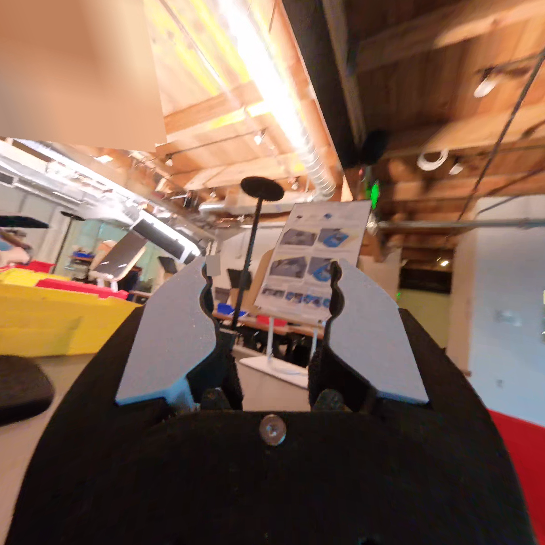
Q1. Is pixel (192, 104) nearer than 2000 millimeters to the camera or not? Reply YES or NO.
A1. NO

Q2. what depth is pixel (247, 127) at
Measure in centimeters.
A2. 345.1

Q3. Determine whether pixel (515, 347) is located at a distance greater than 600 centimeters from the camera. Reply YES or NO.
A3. NO

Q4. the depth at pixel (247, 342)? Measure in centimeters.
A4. 215.8

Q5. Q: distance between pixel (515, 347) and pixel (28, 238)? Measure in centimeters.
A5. 890.5

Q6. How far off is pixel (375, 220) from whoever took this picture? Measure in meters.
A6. 4.368

